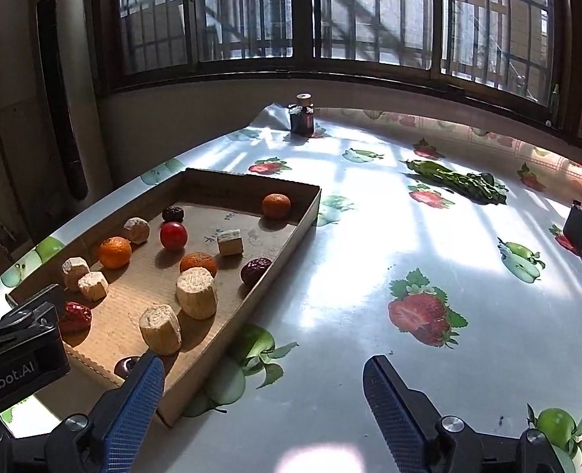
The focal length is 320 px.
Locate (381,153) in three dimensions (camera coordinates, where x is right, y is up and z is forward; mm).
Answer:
(190, 175, 633)

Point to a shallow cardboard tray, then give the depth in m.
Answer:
[304,221], 0.320 m

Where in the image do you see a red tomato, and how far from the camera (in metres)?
(173,235), 0.303 metres

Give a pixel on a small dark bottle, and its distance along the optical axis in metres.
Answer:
(301,115), 0.711 metres

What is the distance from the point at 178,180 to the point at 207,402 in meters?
0.327

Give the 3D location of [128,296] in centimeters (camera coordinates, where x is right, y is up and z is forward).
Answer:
(-14.7, -5.2, 25.7)

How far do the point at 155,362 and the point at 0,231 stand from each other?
2134 millimetres

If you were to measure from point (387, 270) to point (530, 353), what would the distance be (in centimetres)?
16.5

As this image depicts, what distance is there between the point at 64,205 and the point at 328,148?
6.386 feet

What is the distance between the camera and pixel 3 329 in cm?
7.8

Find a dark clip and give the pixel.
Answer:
(581, 226)

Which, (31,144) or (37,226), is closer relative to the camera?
(31,144)

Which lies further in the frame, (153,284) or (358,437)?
(153,284)

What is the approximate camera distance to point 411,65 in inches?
49.22

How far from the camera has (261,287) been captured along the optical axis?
24.7cm

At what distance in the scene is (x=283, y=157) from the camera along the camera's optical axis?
58.2cm

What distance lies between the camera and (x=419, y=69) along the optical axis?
123.0 cm

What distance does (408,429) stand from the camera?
0.071 m

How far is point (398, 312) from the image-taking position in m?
0.254

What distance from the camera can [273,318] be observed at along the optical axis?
0.248 meters

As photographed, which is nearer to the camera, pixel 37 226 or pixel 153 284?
pixel 153 284

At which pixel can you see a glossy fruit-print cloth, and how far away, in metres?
(423, 314), 0.252 metres
